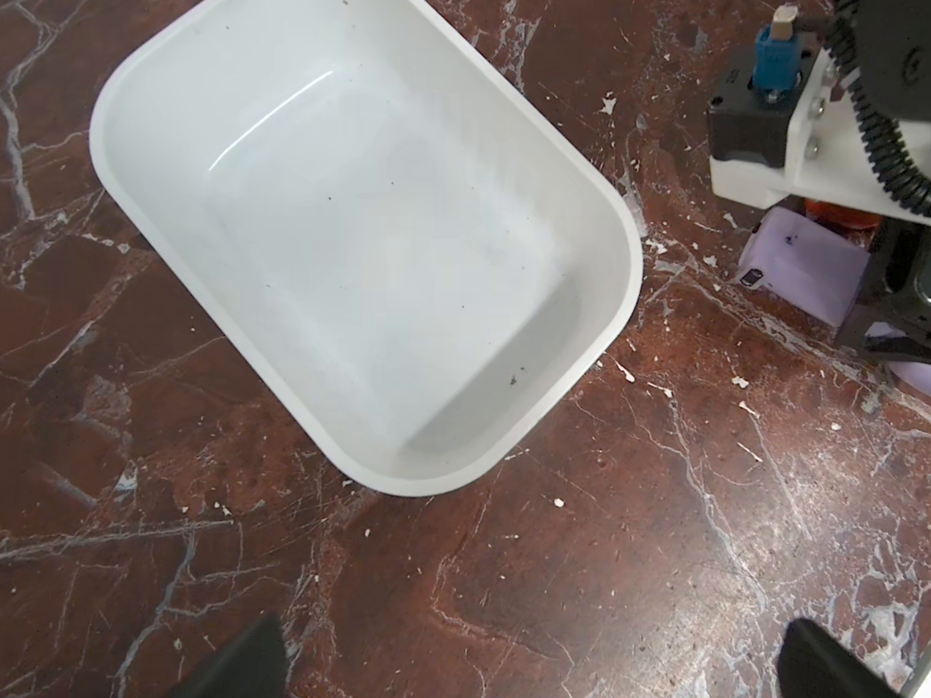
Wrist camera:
[request] You're trying to reach the empty white tub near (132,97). Move left or right?
[reply] left
[request] Camera frame question: should the TCP go up or down to point at the empty white tub?
[reply] up
[request] Forward gap along the tool axis between gripper tips and the empty white tub? A rough figure will do. Don't use digits.
[reply] two hundred seven millimetres
